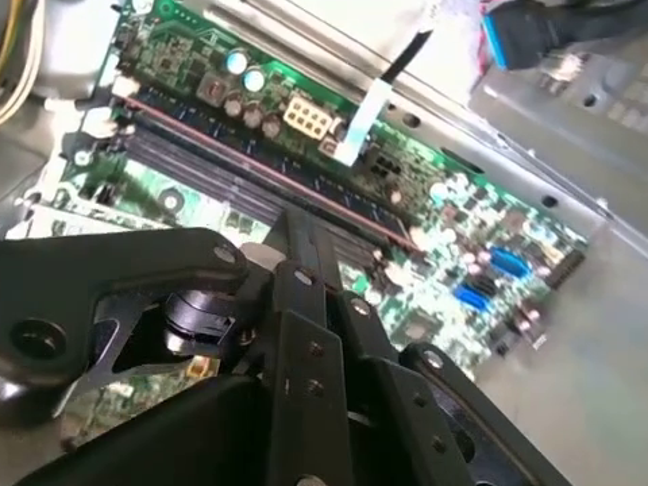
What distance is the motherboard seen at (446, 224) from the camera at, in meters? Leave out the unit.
0.264

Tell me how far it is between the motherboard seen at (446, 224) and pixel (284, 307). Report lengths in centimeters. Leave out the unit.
17.4

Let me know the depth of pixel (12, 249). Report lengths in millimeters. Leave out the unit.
77

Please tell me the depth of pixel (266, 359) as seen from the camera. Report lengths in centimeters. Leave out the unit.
8.9

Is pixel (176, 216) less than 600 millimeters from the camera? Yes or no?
yes

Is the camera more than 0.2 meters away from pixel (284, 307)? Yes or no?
no

